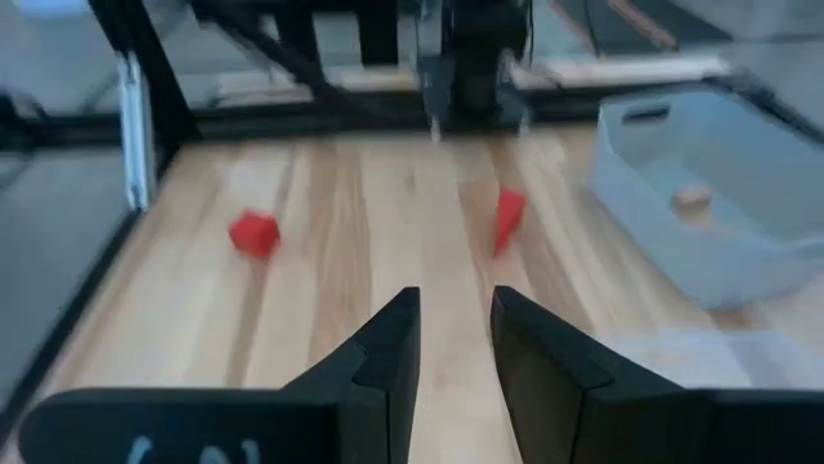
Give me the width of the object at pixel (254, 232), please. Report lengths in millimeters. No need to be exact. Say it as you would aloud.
forty-one millimetres
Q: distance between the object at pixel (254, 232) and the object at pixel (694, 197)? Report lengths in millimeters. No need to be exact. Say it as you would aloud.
four hundred seven millimetres
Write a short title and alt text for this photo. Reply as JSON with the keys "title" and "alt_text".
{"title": "Gripper Over a Wooden Table", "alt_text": "A blurry view past two dark gripper fingers of a striped wooden tabletop with two red objects and a pale grey-blue bin on the right."}
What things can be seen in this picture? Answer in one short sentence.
Two black gripper fingers, a wooden table, two red objects, a pale grey-blue bin with a small item in it, and a dark frame behind.
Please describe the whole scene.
Two dark gripper fingers reach in from the bottom over a light wooden tabletop with darker stripes. Two red objects sit apart on the table, and a pale plastic bin with a small tan or pinkish item inside is on the right. Dark bars and other equipment run along the back, and the picture is blurry.
